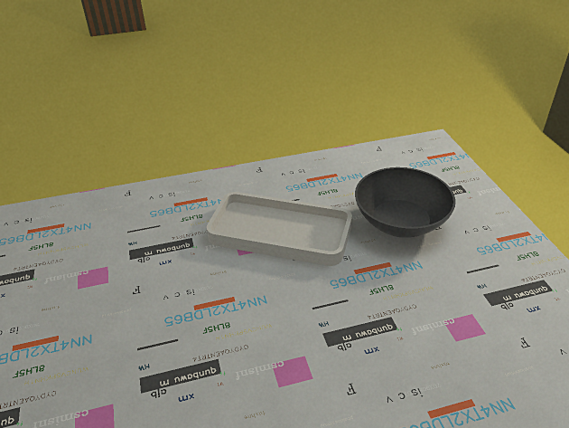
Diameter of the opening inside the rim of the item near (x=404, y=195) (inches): 5.0 inches
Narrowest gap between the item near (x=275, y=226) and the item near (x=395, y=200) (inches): 0.5 inches
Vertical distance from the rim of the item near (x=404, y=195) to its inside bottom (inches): 1.5 inches
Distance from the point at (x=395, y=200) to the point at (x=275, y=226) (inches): 7.1 inches
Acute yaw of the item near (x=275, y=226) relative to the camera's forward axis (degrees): 73 degrees
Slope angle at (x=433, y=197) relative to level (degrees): 53 degrees
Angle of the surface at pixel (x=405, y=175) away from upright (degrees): 24 degrees
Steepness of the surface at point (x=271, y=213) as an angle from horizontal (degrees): 1 degree
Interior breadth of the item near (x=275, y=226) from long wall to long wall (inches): 3.3 inches
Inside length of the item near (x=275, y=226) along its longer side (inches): 6.9 inches
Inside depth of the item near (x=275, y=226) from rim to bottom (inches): 0.6 inches
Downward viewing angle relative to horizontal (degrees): 40 degrees
